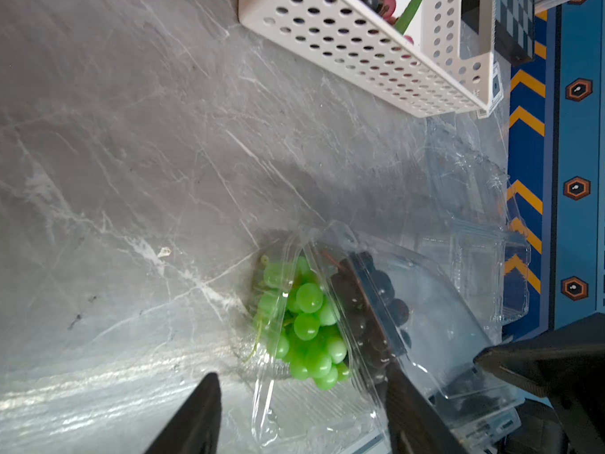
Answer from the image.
The remaining forward travel before the fingers are even with the white basket at (296, 6) is 170 mm.
The lateral offset of the white basket at (296, 6) from the gripper fingertips is 6 mm to the left.
